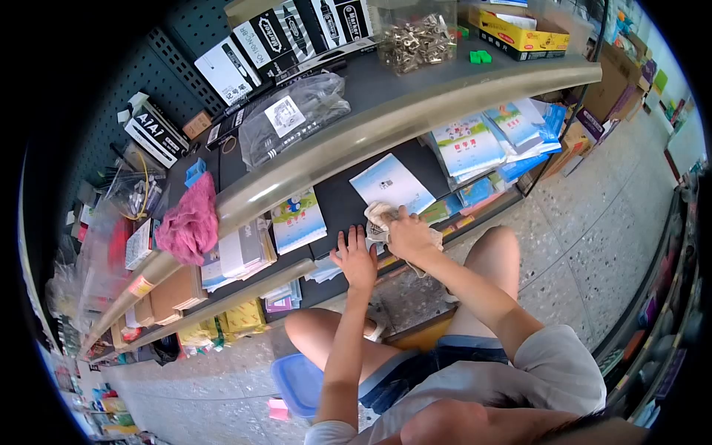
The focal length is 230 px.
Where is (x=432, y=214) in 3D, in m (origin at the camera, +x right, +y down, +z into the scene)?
(0.289, -0.049, 0.967)

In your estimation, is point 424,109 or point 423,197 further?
point 423,197

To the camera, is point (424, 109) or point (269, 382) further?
point (269, 382)

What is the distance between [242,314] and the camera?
91.6 cm

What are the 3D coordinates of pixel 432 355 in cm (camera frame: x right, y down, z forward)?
(16.5, 32.7, 49.1)

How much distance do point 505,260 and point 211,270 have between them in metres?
0.833

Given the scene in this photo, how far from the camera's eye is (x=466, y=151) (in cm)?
51.6

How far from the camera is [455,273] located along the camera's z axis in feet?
1.316

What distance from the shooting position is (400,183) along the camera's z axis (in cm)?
57.5

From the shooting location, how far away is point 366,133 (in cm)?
24.4

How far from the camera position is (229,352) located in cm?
104.3

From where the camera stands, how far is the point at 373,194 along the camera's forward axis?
1.892 ft

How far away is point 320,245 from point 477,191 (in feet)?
2.425

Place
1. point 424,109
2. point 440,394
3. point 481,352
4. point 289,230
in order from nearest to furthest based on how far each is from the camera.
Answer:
point 424,109
point 440,394
point 481,352
point 289,230

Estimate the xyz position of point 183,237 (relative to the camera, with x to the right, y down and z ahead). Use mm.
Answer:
(-235, 14, 223)

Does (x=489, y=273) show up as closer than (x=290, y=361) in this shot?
Yes

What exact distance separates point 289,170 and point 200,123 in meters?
0.298

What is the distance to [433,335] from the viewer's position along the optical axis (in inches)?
23.24

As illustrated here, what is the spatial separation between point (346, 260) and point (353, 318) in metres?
0.133

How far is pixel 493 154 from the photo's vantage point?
500 mm

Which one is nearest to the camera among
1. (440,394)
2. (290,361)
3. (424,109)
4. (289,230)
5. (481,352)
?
(424,109)

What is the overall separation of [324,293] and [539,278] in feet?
3.655

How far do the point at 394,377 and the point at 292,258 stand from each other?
0.398m
